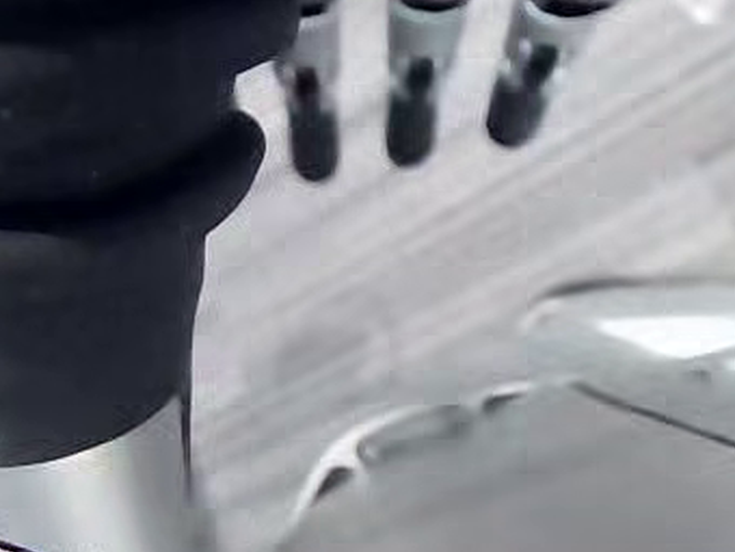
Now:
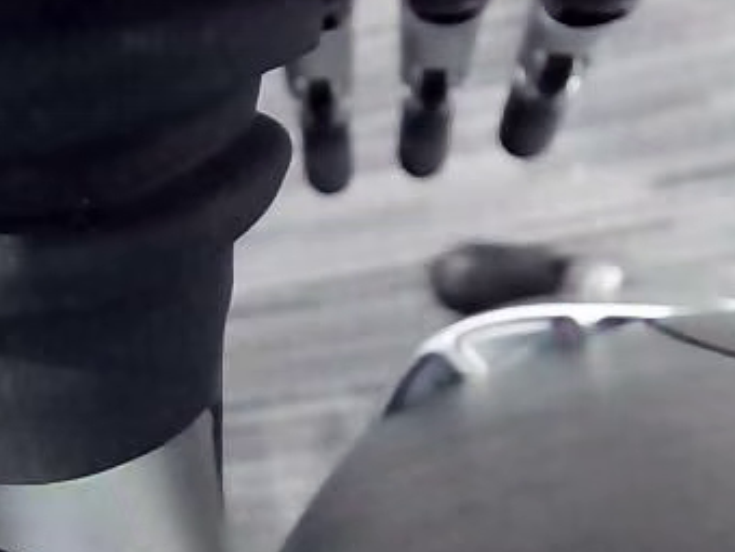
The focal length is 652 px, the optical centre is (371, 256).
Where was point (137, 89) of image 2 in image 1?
on the gripper
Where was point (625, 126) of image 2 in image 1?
[558, 317]
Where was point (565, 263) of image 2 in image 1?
hidden
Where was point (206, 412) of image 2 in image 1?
on the gripper
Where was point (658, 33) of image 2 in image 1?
[559, 226]
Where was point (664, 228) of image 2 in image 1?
hidden
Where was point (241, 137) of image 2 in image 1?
on the gripper
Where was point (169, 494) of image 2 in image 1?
on the gripper
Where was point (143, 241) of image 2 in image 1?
on the gripper
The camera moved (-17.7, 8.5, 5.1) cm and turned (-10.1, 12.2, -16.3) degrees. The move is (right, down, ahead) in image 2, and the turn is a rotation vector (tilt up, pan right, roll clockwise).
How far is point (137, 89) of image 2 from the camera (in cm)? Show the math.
Match in image 1: it moves with the camera, so can't triangulate
Depth ≈ 5.1 cm
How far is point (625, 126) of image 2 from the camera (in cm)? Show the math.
Match in image 1: (558, 317)
Lens distortion: small
With the camera's turn undone = (558, 317) rotated by (10.1, -12.2, 16.3) degrees = (408, 232)
Disparity in x = 408 - 625 = -217 px
Pixels from centre = 408 - 371 = 37 px
Depth = (focal length · move right - pixels from centre · move ahead) / disparity = (652 · (-17.7) - 37 · 5.1) / (-217) = (-11540.4 - 188.7) / (-217) = -11729.1 / (-217) = 54.1 cm
